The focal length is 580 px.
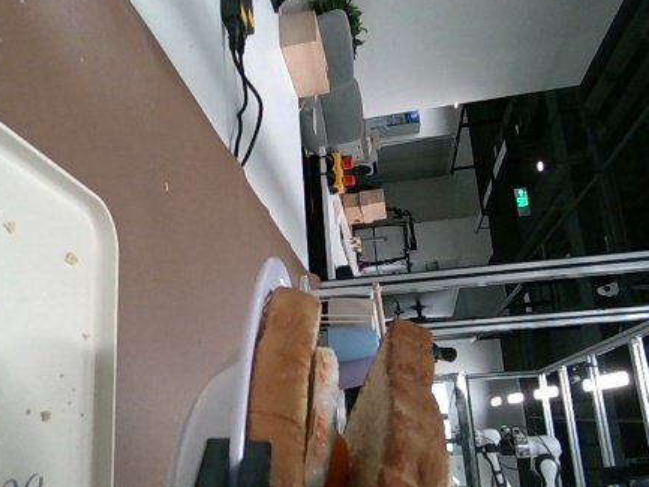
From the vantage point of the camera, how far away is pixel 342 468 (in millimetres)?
202

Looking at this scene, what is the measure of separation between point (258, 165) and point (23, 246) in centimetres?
70.7

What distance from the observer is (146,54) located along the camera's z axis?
0.536m

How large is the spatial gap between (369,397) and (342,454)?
0.031 meters

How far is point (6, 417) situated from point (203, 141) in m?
0.456

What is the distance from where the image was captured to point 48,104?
1.193 ft

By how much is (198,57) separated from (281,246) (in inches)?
18.01

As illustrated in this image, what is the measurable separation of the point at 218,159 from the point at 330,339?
0.610 metres

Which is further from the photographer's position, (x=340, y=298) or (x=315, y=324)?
(x=340, y=298)

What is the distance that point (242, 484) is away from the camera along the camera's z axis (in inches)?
5.18

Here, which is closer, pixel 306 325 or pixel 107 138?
pixel 306 325

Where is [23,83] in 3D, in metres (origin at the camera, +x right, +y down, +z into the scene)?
(-0.181, -0.097, 0.338)

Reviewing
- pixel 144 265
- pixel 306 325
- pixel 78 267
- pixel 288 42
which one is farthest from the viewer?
pixel 288 42

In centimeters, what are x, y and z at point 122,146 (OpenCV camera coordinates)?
(-16.5, -7.9, 46.6)

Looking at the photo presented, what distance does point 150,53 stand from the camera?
550 mm

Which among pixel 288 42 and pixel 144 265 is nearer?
pixel 144 265

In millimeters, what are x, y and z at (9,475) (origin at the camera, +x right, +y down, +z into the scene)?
(-162, 120, 279)

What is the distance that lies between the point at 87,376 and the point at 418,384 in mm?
241

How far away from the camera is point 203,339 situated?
607mm

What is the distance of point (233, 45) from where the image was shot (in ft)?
2.960

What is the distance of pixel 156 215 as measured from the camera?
0.522m

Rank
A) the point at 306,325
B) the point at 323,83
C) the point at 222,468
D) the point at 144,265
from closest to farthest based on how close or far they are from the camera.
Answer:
1. the point at 222,468
2. the point at 306,325
3. the point at 144,265
4. the point at 323,83

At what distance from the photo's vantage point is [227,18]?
0.887 m
